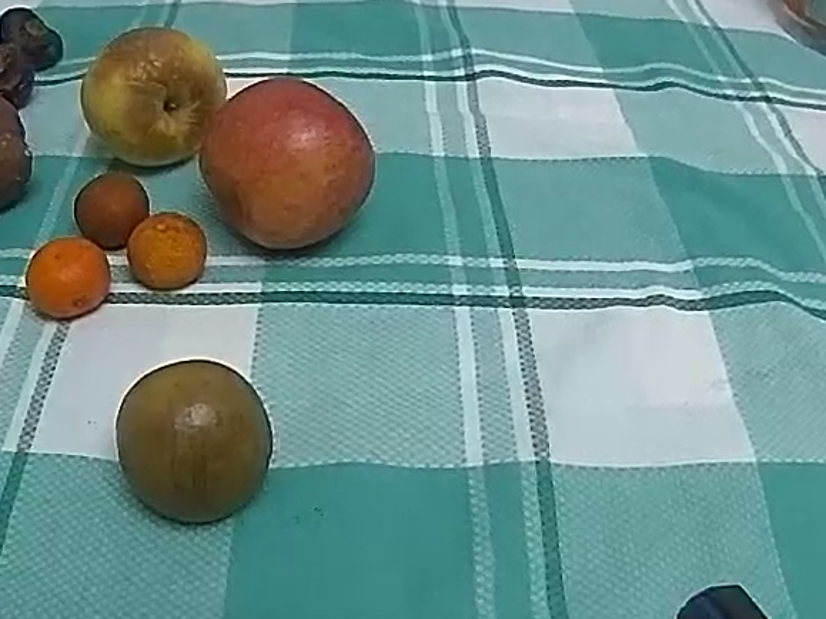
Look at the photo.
Prompt: If only the left half of the picture were blacked out, would the red apple located at (286, 153) be mostly blacked out too?
Response: Yes

Prompt: To shift the view from the yellow apple located at (151, 94) toward the red apple located at (286, 153), should the camera pan right or left?
Response: Right

Prompt: To set a sponge in the same half of the image as the yellow apple located at (151, 94), should the robot put it in the left or right half?
Response: Left

Prompt: With scissors working up from the picture's bottom, which of the small orange fruit located at (64, 281) or the red apple located at (286, 153) do they reach first?
Response: The small orange fruit

